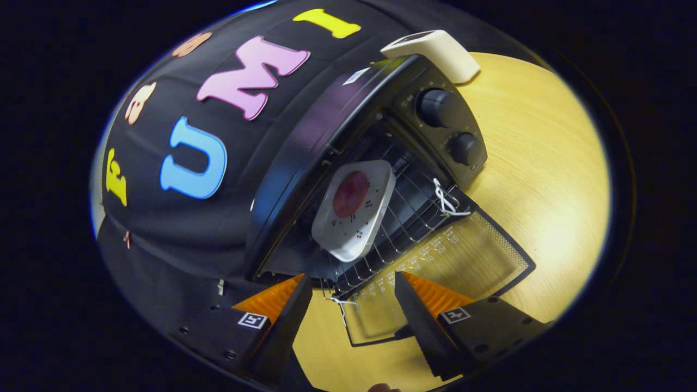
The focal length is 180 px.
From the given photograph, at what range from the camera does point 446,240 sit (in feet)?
0.670

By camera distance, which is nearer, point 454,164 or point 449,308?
point 449,308

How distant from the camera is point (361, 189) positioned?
0.256m

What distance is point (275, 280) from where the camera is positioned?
0.203m

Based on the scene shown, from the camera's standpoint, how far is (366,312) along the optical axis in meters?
0.238

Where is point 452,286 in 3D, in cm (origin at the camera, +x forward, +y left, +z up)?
(16.9, -12.1, -11.6)

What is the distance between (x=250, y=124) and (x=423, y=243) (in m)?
0.642

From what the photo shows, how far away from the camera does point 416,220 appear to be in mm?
209

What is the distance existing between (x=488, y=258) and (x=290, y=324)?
20.9 cm

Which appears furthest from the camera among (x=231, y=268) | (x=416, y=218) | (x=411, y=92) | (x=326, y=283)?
(x=231, y=268)

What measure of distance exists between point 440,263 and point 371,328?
0.163 metres

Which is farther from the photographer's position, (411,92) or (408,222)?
(408,222)

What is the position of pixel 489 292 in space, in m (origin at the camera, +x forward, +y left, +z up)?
(0.130, -0.153, -0.116)

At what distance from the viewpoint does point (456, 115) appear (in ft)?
0.340

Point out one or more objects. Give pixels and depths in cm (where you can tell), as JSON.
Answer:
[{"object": "white square plate", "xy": [353, 218], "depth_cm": 24.4}, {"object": "food", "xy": [350, 194], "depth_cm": 27.2}, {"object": "white box", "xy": [432, 52]}, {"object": "glass door", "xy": [435, 273]}, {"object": "wire rack", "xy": [402, 229]}, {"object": "wooden table", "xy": [544, 164]}]

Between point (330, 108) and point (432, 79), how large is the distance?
96mm

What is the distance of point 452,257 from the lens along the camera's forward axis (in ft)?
0.617

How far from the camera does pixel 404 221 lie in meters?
0.225
